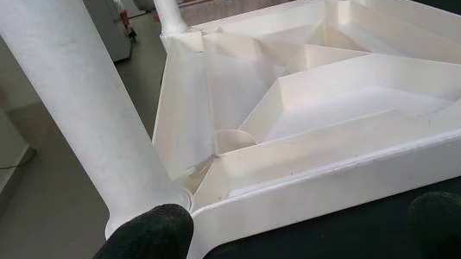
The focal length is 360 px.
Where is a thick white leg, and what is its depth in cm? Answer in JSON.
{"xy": [50, 34], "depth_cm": 14.1}
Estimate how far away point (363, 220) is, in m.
0.237
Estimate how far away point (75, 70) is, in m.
0.151
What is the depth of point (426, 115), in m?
0.272
